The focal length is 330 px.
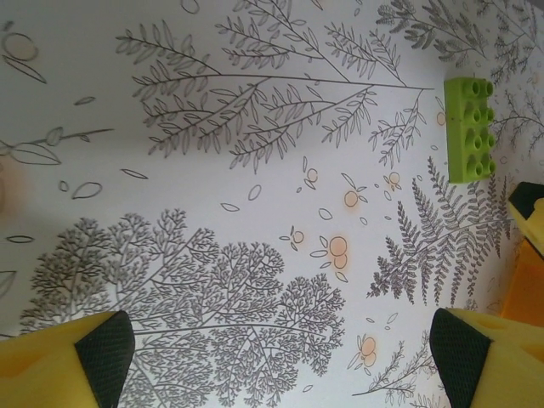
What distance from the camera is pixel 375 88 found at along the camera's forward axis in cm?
17.0

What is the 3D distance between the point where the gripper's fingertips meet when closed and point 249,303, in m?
0.045

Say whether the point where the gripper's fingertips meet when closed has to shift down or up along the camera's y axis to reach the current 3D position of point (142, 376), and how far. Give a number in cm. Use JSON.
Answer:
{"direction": "down", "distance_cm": 2.6}

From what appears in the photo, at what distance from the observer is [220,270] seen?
129 mm

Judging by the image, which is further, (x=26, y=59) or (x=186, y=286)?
(x=186, y=286)

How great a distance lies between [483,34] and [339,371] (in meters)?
0.234

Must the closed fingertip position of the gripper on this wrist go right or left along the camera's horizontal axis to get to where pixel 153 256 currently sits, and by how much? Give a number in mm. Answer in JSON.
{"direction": "left", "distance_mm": 44}

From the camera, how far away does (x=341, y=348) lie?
0.165m

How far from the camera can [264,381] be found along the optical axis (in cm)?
14.2

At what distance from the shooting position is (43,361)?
6.5 cm

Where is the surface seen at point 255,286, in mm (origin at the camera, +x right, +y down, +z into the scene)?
(-8, 34, 138)

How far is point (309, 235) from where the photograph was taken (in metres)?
0.151

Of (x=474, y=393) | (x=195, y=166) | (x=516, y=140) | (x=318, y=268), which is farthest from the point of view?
(x=516, y=140)

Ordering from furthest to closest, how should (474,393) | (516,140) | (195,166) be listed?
(516,140) > (195,166) > (474,393)

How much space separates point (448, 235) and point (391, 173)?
0.222ft

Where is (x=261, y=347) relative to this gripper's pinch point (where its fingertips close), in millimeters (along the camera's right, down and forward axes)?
(-8, 26, 47)

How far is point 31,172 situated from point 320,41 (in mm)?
125

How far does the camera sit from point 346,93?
16.0 centimetres

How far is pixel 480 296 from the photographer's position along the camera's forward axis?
0.768 ft

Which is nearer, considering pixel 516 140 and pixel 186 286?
pixel 186 286

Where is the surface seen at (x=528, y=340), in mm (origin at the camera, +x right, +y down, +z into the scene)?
(54, 29, 70)

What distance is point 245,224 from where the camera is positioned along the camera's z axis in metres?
0.134

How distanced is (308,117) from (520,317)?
224 mm

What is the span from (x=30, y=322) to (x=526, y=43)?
1.152ft

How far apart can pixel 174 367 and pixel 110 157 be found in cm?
7.8

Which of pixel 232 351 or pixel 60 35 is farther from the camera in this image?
pixel 232 351

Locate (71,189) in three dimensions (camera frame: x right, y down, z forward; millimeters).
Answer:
(-63, -5, 102)
